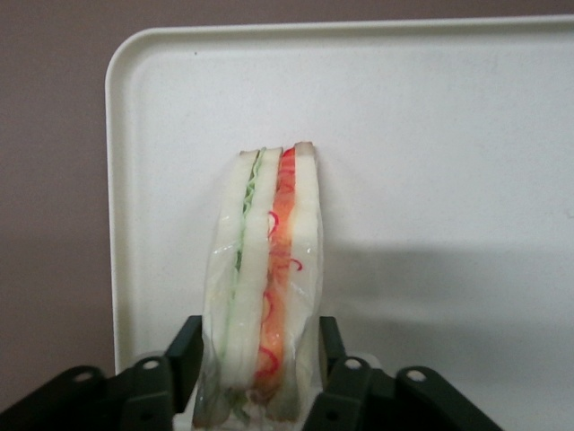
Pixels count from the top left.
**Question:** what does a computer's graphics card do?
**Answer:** it processes and renders the images that get shown on the screen.

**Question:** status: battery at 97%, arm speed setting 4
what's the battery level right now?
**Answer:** 97%

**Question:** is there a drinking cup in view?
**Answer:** no, there isn't

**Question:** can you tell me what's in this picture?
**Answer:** a plastic-wrapped sandwich sits between two black gripper fingers above a pale tray on a brownish surface.

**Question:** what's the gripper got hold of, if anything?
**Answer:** a wrapped sandwich

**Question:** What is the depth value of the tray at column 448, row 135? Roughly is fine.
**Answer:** 0.21 metres

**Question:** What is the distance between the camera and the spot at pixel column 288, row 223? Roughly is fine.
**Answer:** 0.16 metres

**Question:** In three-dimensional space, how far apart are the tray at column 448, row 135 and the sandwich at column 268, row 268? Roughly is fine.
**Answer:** 0.14 metres

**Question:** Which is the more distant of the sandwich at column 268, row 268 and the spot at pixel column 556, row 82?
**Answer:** the spot at pixel column 556, row 82

